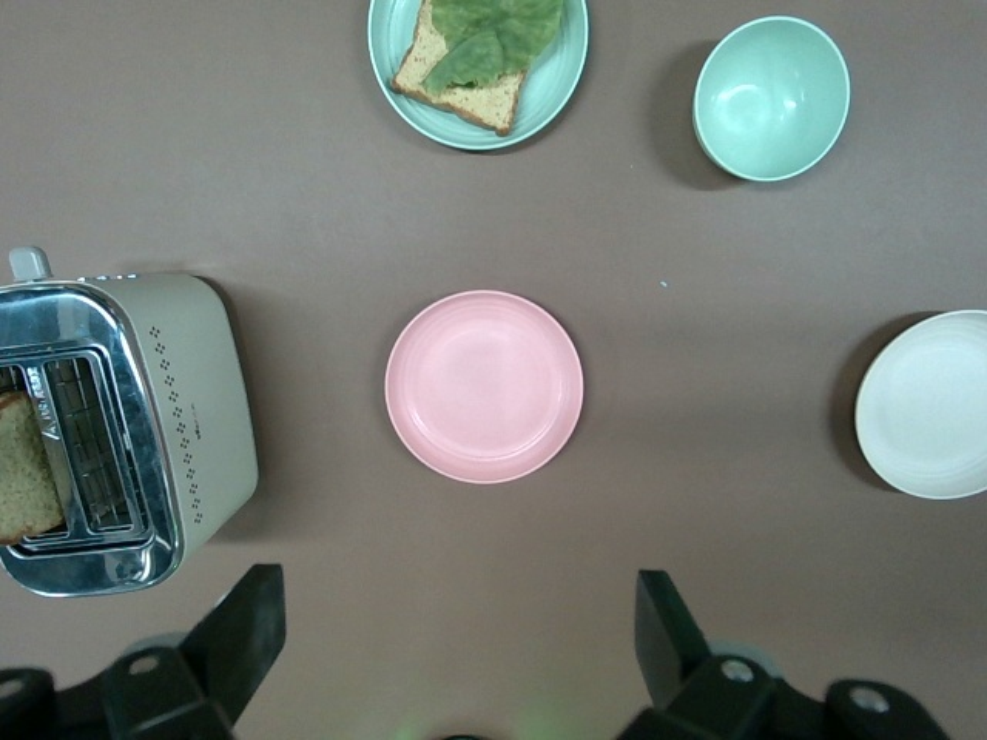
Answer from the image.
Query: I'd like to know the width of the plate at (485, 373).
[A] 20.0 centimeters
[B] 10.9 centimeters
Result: A
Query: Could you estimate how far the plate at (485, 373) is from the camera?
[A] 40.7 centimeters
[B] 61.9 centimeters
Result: B
